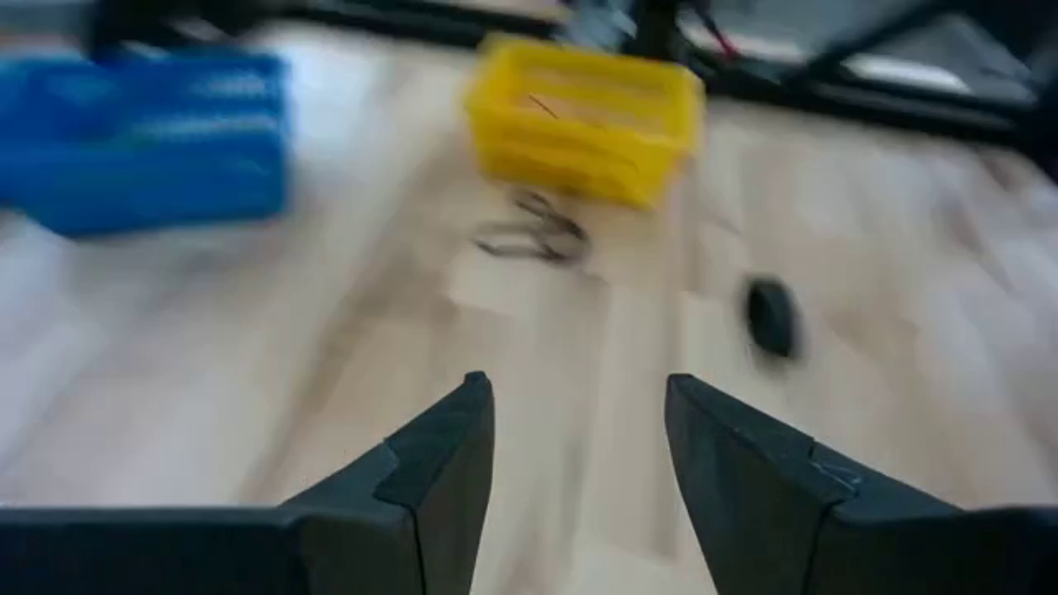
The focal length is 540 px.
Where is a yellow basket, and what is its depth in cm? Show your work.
Pixel: (559, 129)
Edges: (468, 97), (695, 144)
Apparent span = √((695 − 468)² + (144 − 97)²) = 232 px
Physical span ≈ 15.0 cm
Depth = focal length × physical span / apparent span = 540 × 15.0 / 232 = 34.9 cm
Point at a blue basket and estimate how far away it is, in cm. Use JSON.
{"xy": [108, 157], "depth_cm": 26.5}
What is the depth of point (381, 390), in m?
0.250
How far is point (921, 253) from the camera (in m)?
0.364
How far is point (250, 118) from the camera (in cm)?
37.0
